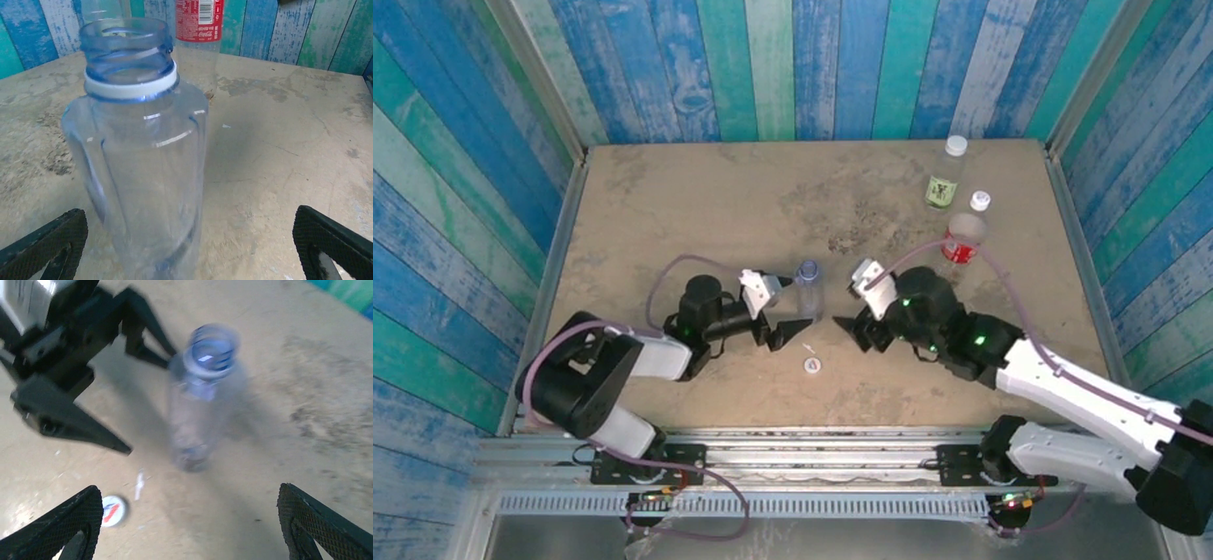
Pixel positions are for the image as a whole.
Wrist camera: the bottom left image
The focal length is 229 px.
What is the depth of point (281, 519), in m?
0.092
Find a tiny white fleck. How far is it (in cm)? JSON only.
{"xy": [138, 485], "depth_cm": 26.9}
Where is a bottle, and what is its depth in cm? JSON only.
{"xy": [204, 396], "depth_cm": 15.4}
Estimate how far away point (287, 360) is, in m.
0.391
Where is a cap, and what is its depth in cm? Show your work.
Location: (114, 509)
Edge pixels: (114, 525), (114, 495)
Span in the image = 525 - 495 = 30 px
True span ≈ 3.1 cm
Distance = focal length × true span / span in the image = 229 × 3.1 / 30 = 23.7 cm
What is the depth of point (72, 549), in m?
0.080
